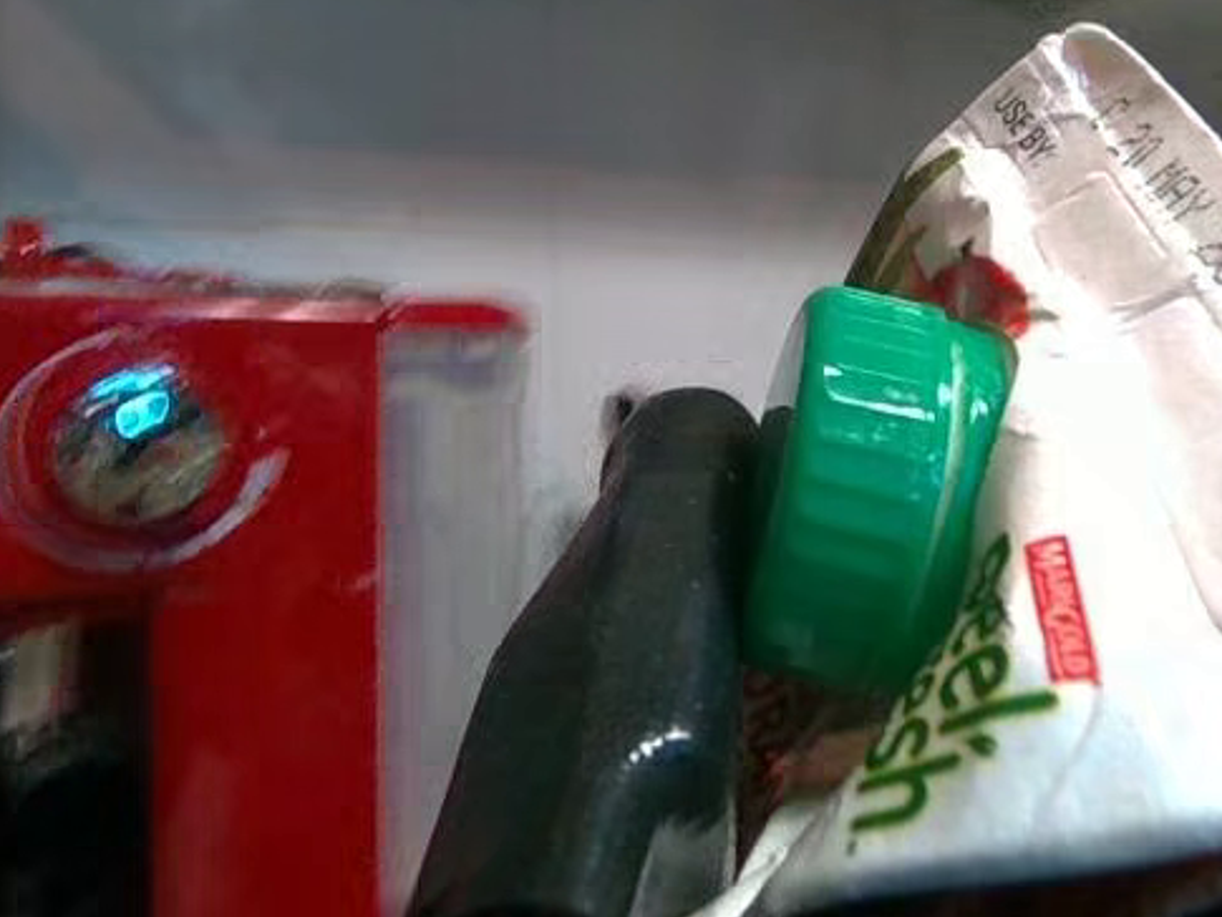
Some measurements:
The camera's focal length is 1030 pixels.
The red appliance and the green screw cap are 12.8 inches apart.
Tip to tip, the green screw cap measures about 1.0 inches.
A grasp on the green screw cap requires a jaw opening of about 0.6 inches.
Of the green screw cap and the red appliance, the one farther from the camera is the red appliance.
